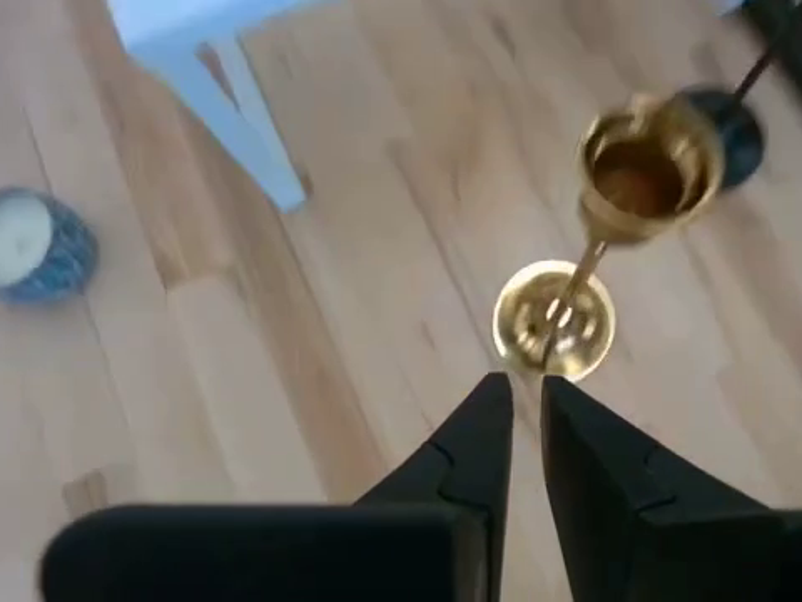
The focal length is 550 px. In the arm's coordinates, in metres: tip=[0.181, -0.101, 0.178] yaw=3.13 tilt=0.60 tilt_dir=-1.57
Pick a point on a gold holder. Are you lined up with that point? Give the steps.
Gold holder: pixel (650, 149)
Spot straight below the gripper: (495, 423)
Offset right in the image ≈ 0.030 m
Offset up in the image ≈ 0.057 m
Image right, in the arm's axes = (cos(yaw), sin(yaw)) = (cos(3.13), sin(3.13)) = (-1.000, 0.012)
Image up, in the arm's axes = (-sin(yaw), cos(yaw)) = (-0.012, -1.000)
Move = offset right × image right + offset up × image up = 0.030 × (-1.000, 0.012) + 0.057 × (-0.012, -1.000) = (-0.031, -0.057) m
Target = tip + move = (0.181, -0.101) + (-0.031, -0.057) = (0.150, -0.158) m
Distance to move = √((-0.031)² + (-0.057)²) = 0.065 m
Lined up (within 0.02 m)? 0.065 ≥ 0.02, so no
